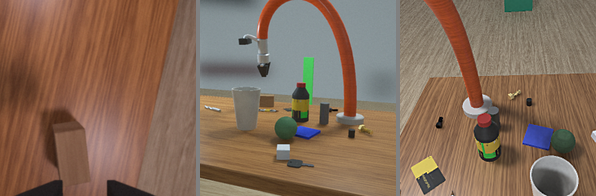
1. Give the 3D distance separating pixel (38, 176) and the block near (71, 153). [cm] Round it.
7
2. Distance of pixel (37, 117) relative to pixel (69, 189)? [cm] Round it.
10
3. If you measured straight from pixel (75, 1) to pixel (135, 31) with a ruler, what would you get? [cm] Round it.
9
